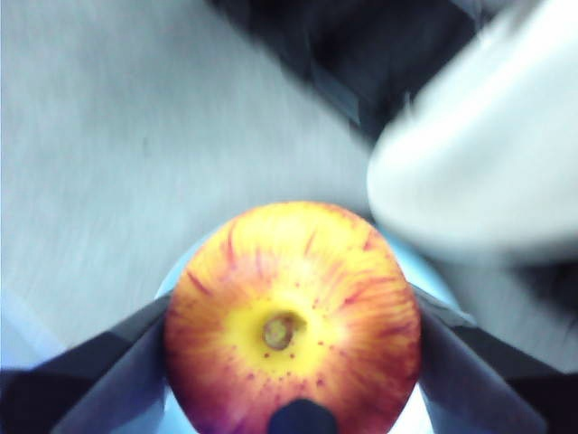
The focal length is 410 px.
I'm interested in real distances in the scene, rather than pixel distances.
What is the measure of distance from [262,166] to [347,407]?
204mm

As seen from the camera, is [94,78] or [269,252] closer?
[269,252]

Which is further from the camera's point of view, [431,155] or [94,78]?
[94,78]

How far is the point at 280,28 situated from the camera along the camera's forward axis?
25.6 cm

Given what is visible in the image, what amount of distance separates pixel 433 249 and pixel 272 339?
19.2 cm

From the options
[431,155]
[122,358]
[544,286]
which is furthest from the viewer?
[544,286]

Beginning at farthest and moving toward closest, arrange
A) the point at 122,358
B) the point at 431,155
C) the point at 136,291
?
the point at 136,291 > the point at 431,155 > the point at 122,358

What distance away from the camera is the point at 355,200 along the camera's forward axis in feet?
0.876

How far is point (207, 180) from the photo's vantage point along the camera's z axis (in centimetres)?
27.9

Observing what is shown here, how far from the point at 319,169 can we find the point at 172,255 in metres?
0.116

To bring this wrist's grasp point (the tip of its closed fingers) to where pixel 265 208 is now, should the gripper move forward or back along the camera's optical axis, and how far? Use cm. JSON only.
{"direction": "back", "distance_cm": 2.6}

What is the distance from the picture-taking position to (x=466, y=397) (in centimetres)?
9.4

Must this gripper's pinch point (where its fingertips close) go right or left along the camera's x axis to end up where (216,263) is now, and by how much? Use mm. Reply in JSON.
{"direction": "left", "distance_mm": 19}

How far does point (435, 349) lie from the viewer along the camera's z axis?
10.6cm

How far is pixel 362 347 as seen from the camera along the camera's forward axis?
0.090 meters

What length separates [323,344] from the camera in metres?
0.091

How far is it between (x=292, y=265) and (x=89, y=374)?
0.046 metres

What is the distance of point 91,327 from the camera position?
28.2 centimetres

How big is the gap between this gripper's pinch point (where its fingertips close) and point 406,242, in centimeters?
14.7

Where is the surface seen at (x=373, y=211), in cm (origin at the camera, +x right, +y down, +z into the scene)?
(5.0, -0.3, 26.5)

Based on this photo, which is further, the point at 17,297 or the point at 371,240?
the point at 17,297

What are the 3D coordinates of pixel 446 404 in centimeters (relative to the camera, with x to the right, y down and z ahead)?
(3.8, 4.7, 10.2)

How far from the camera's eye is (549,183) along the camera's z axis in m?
0.172

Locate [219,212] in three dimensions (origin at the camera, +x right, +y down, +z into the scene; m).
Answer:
(-0.053, -0.002, 0.277)

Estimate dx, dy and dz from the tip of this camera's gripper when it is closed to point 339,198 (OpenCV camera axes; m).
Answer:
(0.028, -0.037, 0.135)

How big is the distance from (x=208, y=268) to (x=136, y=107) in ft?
0.751

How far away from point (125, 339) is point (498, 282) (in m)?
0.232
